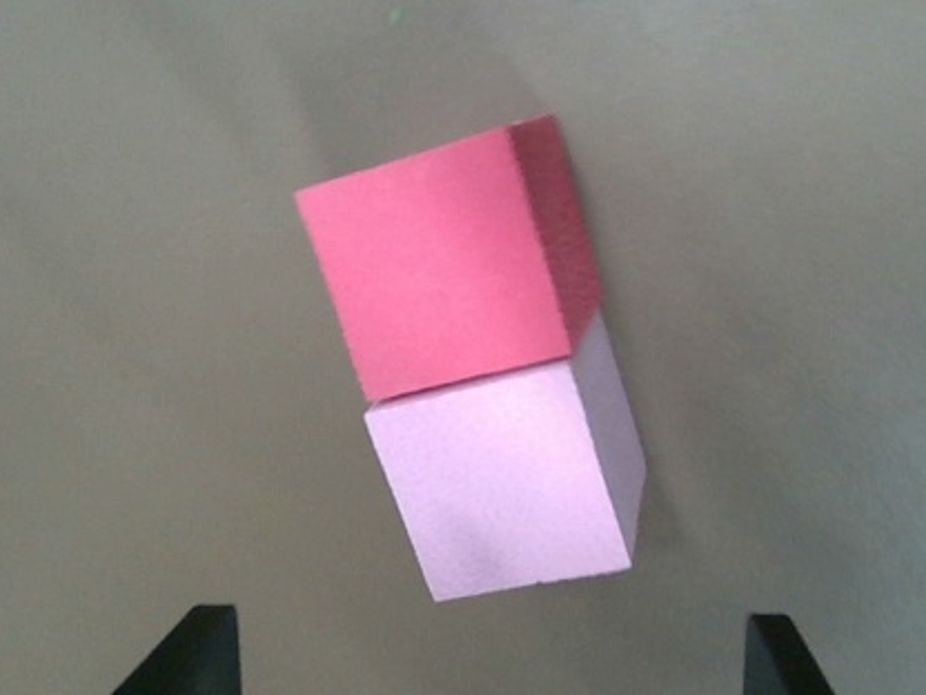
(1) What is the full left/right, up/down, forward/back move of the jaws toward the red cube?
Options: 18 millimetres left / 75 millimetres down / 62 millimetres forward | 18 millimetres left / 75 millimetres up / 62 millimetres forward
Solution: 18 millimetres left / 75 millimetres up / 62 millimetres forward
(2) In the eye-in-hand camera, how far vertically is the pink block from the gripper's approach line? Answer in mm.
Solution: 17 millimetres up.
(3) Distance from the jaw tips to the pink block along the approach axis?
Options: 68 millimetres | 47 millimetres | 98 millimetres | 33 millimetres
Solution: 68 millimetres
